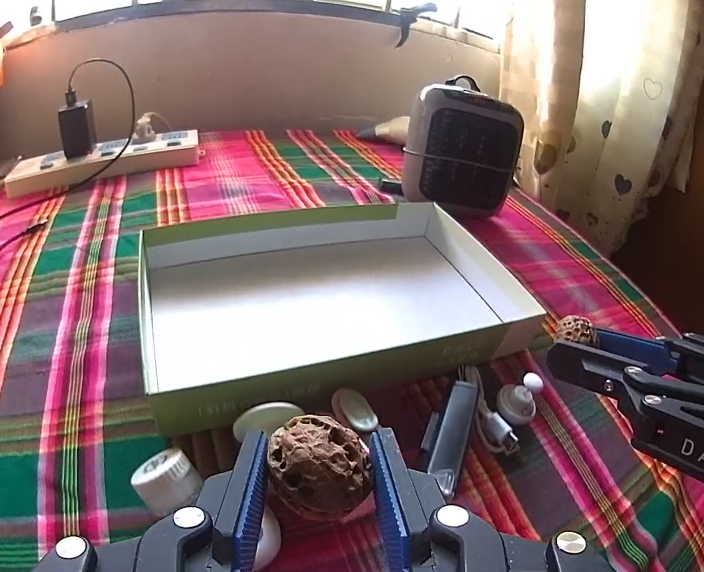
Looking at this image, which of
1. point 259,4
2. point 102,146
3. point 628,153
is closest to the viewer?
point 102,146

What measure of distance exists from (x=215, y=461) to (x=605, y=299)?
1.235 ft

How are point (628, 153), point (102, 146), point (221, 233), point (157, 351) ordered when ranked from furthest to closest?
1. point (628, 153)
2. point (102, 146)
3. point (221, 233)
4. point (157, 351)

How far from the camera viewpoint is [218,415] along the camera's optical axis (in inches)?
6.68

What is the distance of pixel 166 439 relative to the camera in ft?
0.550

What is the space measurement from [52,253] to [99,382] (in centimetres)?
16.4

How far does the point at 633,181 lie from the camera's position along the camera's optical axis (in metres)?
0.770

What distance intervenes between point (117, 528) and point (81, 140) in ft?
1.437

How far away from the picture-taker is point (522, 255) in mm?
378

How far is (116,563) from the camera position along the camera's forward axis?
0.052 meters

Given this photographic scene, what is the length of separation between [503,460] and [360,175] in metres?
0.363

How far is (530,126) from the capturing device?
56.6cm

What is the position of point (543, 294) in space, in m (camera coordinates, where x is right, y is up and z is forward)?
(0.172, -0.003, 0.329)

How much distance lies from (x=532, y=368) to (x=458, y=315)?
0.065 m

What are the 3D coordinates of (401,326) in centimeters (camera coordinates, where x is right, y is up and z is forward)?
(3.3, -2.6, 25.9)

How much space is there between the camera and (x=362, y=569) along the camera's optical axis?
136 mm

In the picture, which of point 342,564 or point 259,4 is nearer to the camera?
point 342,564

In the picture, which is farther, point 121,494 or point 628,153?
point 628,153

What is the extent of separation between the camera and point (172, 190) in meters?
0.369

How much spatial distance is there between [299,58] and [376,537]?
656 mm

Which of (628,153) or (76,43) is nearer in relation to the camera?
(76,43)

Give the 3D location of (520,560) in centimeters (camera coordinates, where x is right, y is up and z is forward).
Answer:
(3.5, -5.2, 5.9)

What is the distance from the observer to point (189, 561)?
0.057 meters
